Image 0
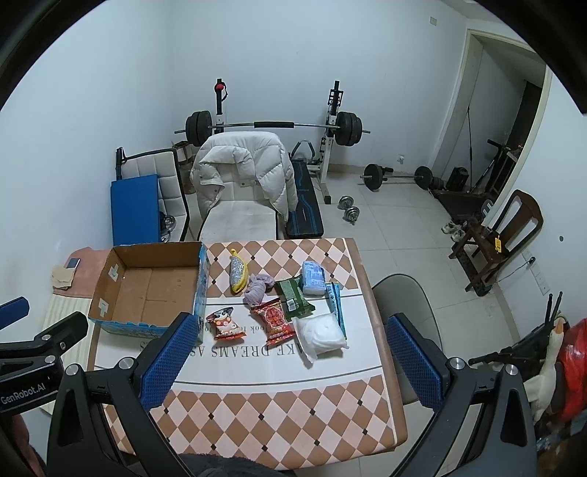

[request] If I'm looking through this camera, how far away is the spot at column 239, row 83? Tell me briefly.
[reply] About 1626 millimeters.
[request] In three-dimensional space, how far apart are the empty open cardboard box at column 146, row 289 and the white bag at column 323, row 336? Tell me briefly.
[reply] Approximately 548 millimeters.
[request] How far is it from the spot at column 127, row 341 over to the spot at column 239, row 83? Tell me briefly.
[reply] Around 2148 millimeters, point to point.
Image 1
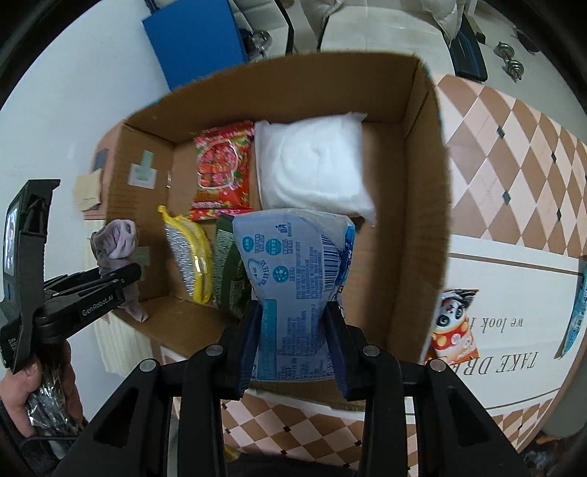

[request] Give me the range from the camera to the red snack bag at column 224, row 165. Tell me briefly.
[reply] Estimated at 235 millimeters.
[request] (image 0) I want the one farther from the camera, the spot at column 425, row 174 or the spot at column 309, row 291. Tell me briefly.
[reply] The spot at column 425, row 174 is deeper.
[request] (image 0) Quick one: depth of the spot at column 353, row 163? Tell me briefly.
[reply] Looks like 2472 millimeters.
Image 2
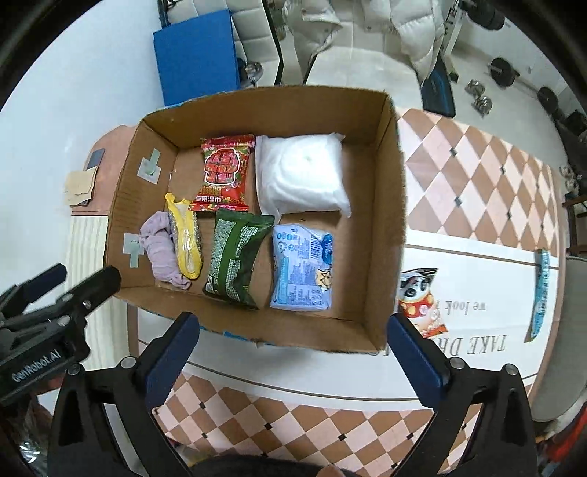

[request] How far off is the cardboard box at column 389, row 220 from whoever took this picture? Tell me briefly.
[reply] About 210 millimeters from the camera.
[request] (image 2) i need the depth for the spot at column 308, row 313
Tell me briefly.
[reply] Maybe 282 millimeters.
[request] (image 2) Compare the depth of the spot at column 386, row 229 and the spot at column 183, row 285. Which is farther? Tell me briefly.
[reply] The farther one is the spot at column 183, row 285.
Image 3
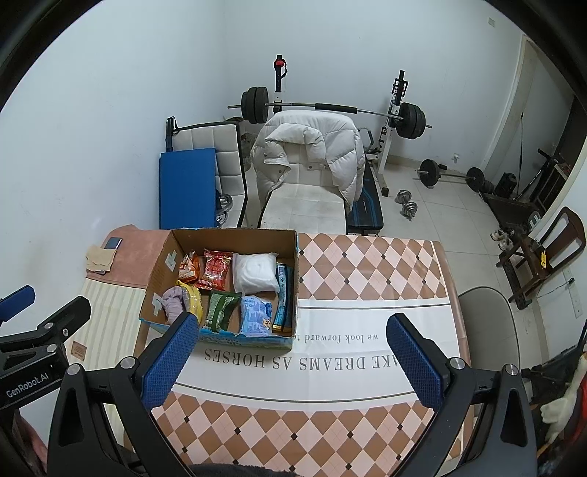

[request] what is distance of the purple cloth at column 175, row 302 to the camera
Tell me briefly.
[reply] Approximately 489 millimeters.
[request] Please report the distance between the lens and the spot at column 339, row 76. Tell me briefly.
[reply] The spot at column 339, row 76 sits about 1581 millimeters away.
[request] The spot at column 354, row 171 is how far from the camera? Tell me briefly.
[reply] I'd say 1145 millimeters.
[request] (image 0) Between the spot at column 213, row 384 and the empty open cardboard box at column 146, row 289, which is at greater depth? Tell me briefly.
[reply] Farther: the empty open cardboard box at column 146, row 289
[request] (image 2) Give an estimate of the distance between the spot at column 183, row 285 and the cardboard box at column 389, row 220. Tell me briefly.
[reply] Roughly 282 millimeters.
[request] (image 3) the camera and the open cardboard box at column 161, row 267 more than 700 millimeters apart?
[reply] no
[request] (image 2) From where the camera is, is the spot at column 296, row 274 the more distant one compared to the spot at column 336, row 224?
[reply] no
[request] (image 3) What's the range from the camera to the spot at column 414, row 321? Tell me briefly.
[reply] Roughly 515 millimeters from the viewpoint.
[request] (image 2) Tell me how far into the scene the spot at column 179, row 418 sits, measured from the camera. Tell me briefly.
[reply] 315 millimeters or so.
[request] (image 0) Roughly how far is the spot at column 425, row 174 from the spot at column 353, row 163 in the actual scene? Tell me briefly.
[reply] My estimate is 999 millimeters.
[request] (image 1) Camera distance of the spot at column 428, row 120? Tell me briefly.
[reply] It's roughly 120 millimeters from the lens.
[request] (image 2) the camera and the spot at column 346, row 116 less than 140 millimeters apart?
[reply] no
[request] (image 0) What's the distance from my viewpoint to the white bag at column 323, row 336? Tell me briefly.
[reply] Looks like 530 millimeters.
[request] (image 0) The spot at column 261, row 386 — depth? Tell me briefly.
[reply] Roughly 467 millimeters from the viewpoint.
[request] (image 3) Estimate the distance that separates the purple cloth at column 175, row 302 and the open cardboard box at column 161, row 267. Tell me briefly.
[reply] Just about 99 millimeters.
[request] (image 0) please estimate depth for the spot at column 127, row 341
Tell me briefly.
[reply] Its depth is about 479 millimeters.
